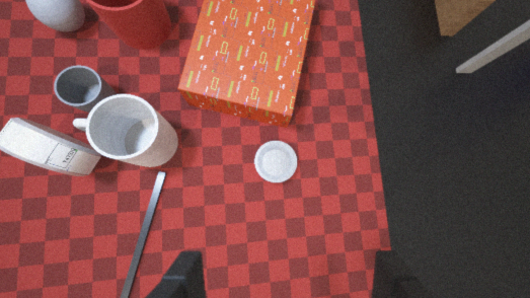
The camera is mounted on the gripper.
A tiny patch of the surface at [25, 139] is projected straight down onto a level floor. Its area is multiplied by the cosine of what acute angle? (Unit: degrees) 7°.
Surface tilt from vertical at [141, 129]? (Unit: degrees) 90°.
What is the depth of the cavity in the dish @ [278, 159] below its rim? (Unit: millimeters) 11 mm.
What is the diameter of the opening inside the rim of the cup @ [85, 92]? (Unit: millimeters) 48 mm.
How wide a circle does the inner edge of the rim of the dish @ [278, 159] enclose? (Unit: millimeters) 53 mm.
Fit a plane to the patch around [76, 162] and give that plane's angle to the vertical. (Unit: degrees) 19°.
